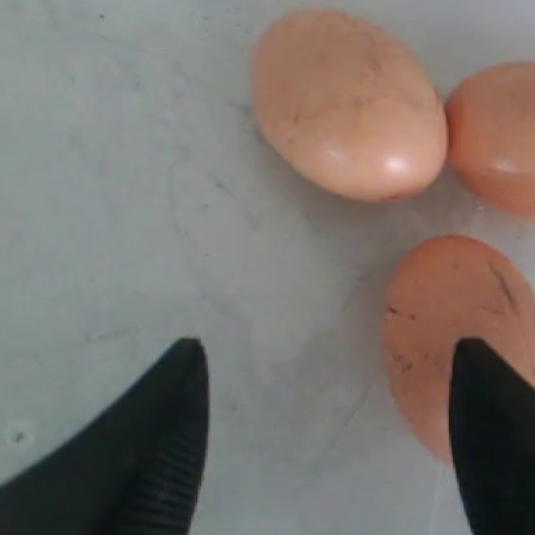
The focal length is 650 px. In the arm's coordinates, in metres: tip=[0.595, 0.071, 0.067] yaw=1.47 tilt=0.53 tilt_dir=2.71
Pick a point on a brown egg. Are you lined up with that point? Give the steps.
Brown egg: at (454, 289)
Where the gripper would land: (286, 352)
Gap right in the image ~ 0.037 m
Gap up in the image ~ 0.018 m
Image right, in the arm's axes = (cos(yaw), sin(yaw)) = (cos(1.47), sin(1.47)) = (0.101, 0.995)
Image up, in the arm's axes = (-sin(yaw), cos(yaw)) = (-0.995, 0.101)
Move = gap right * image right + gap up * image up = 0.037 * (0.101, 0.995) + 0.018 * (-0.995, 0.101) = (-0.014, 0.039) m
Target = tip + move = (0.595, 0.071) + (-0.014, 0.039) = (0.581, 0.110) m
Distance to move = sqrt((-0.014)**2 + 0.039**2) = 0.041 m
Lined up (within 0.02 m)? 0.041 >= 0.02, so no
